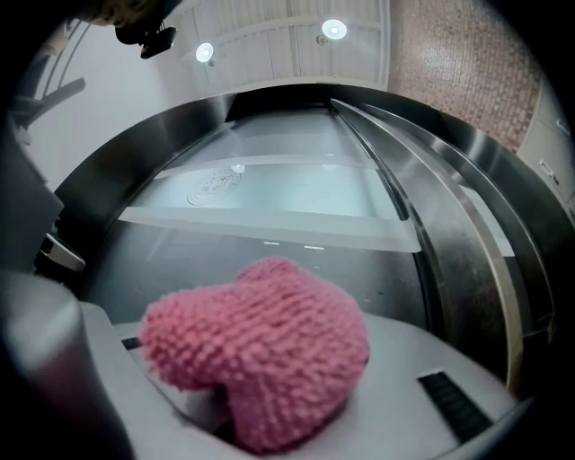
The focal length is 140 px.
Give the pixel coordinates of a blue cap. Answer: blue cap not found
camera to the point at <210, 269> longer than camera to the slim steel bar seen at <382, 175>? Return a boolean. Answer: false
